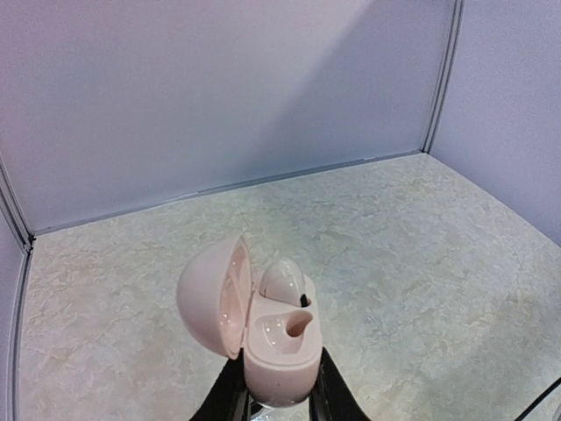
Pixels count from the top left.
Q1. Which has the lower depth value, point (420, 18) or point (159, 115)?
A. point (159, 115) B. point (420, 18)
A1. A

Q2. How far does point (510, 131) sit from point (59, 324)?
A. 1.115 m B. 0.578 m
A2. A

Q3. What's the range from the camera to point (275, 116)?
A. 1.123 m B. 0.634 m
A3. B

